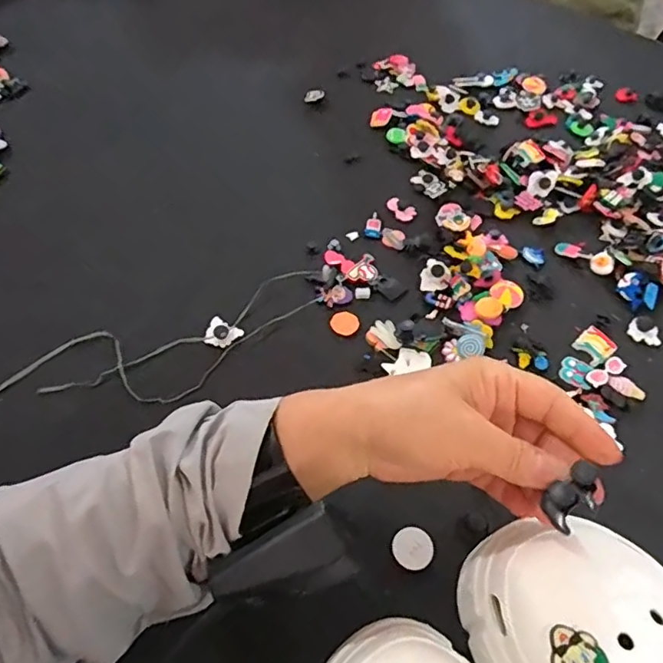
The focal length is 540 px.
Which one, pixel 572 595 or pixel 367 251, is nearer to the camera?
pixel 572 595

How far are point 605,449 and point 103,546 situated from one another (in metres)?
0.24

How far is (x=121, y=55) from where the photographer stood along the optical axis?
2.206 ft

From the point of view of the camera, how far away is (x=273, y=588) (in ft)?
0.84

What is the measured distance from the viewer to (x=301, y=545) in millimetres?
255

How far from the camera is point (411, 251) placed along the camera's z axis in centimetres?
49.2

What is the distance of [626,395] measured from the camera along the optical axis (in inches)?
16.26

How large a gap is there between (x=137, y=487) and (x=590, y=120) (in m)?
0.61

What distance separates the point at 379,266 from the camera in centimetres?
48.4

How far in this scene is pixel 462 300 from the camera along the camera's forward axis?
0.46 metres

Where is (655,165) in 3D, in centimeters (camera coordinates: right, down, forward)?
(33.4, -17.1, 55.0)

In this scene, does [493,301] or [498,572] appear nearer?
[498,572]

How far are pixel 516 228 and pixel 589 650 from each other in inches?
14.59

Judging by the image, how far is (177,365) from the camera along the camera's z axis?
422 millimetres

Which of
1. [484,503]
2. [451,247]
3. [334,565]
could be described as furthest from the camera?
[451,247]

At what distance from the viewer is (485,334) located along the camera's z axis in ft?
1.40

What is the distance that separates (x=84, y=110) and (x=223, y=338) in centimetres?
35.8

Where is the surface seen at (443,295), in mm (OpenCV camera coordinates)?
(95, -31, 461)

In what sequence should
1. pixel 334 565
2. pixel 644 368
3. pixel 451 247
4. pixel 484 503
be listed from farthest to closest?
1. pixel 451 247
2. pixel 644 368
3. pixel 484 503
4. pixel 334 565

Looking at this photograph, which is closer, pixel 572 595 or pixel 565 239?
pixel 572 595

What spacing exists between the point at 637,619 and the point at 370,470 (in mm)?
140

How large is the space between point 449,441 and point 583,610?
9.7 centimetres

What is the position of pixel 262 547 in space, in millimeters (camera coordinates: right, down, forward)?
(-33, 104, 264)
